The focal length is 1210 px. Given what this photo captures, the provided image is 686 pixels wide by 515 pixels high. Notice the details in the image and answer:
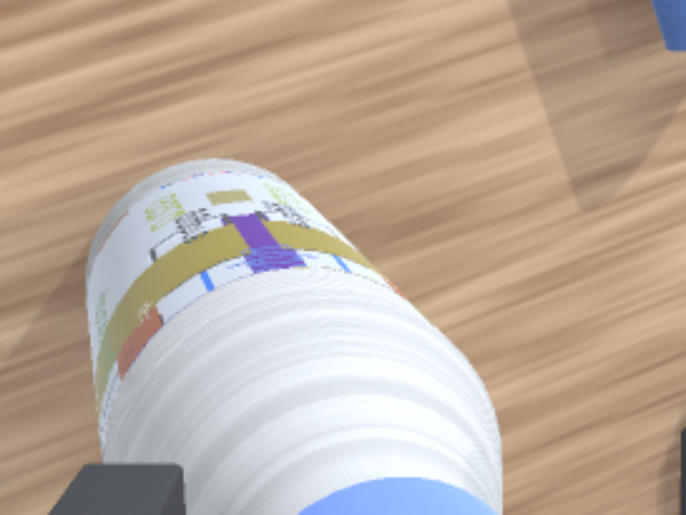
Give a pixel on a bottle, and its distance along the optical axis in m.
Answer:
(322, 481), 0.119 m

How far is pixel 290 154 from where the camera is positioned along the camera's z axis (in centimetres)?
24.1

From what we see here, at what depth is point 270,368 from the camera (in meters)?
0.133

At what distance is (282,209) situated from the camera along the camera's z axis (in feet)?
0.636

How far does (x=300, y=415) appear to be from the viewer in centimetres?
12.7
